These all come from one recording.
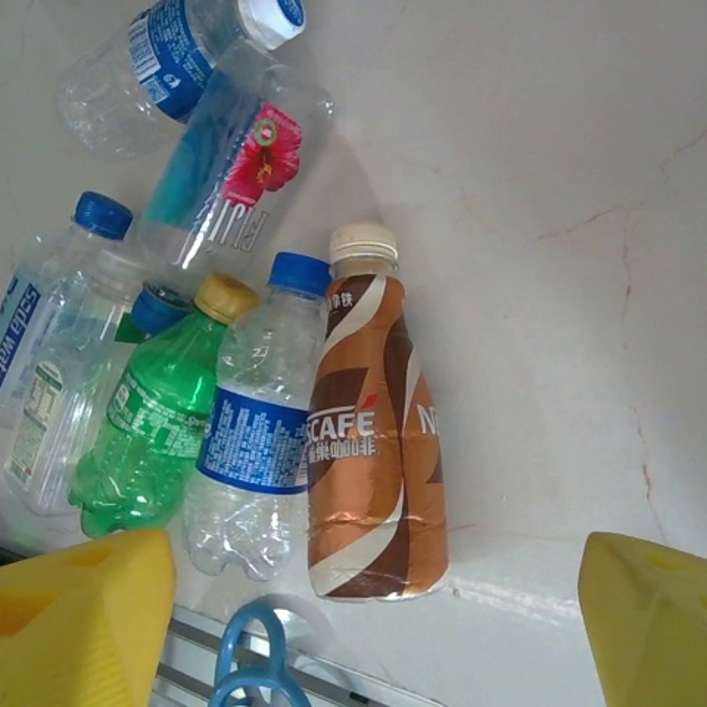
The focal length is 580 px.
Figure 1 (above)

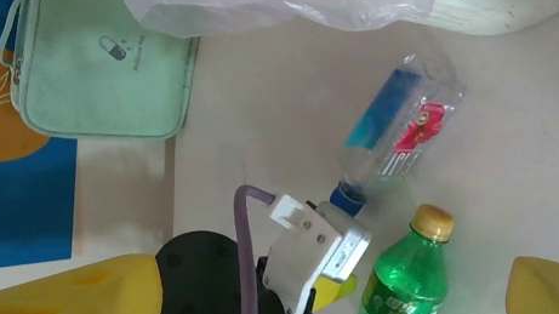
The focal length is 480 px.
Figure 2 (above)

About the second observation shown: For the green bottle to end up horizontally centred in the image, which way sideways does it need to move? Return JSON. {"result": "left"}
